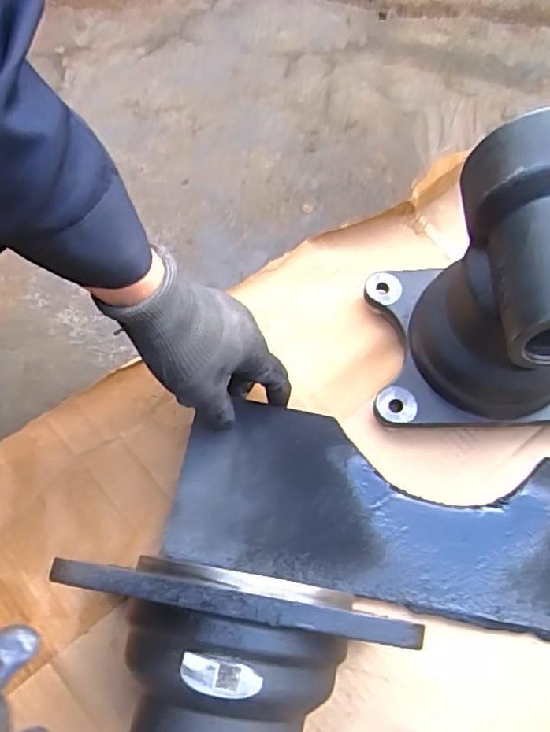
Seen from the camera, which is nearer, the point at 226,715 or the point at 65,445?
the point at 226,715

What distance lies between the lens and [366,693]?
429 millimetres

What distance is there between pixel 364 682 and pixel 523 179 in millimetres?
374

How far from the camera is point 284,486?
482 mm

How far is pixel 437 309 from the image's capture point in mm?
488

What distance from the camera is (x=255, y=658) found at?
1.022ft

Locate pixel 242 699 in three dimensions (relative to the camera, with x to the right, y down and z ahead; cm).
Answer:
(-1.8, 18.0, 30.7)

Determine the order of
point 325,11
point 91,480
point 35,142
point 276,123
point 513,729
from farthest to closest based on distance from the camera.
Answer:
point 325,11
point 276,123
point 91,480
point 513,729
point 35,142

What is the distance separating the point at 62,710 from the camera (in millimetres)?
423

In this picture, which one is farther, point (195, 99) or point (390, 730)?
point (195, 99)

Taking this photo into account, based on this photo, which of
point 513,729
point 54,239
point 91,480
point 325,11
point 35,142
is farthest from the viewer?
point 325,11

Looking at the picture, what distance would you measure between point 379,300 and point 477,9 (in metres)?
0.463

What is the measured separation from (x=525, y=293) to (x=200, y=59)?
1.699ft

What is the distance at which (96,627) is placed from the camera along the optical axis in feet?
1.457

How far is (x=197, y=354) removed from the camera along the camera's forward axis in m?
0.402

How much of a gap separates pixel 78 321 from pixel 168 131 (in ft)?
0.794

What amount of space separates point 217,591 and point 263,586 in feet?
0.088

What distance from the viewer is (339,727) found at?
16.53 inches

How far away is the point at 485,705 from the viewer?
426mm

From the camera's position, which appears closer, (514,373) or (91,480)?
(514,373)

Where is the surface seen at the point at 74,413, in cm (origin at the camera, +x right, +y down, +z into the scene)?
(-16.9, 4.1, 51.0)

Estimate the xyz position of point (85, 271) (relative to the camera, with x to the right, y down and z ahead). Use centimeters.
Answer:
(-10.9, -5.4, 35.5)

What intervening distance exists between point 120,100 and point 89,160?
1.328ft
